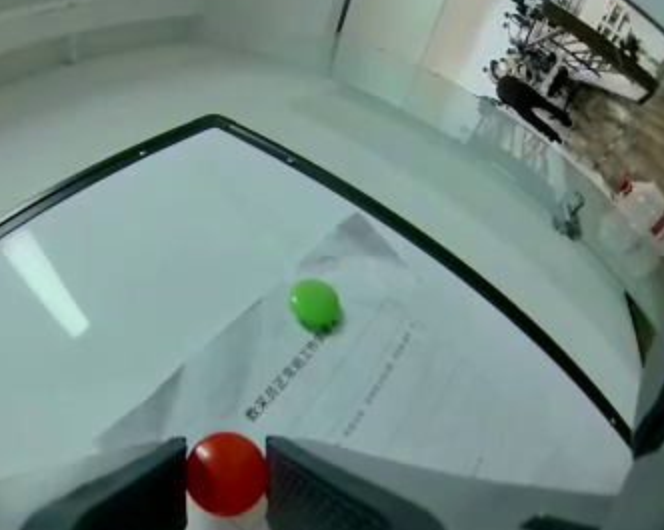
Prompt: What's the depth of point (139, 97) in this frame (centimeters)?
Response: About 106 centimeters

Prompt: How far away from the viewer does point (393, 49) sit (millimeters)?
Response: About 1648 millimeters

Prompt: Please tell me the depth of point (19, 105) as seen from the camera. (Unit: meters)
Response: About 0.81 meters

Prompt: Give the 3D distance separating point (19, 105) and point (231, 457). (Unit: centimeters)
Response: About 173 centimeters

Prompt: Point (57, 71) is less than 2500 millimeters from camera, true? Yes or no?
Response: Yes

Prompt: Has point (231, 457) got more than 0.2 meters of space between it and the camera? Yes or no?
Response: No

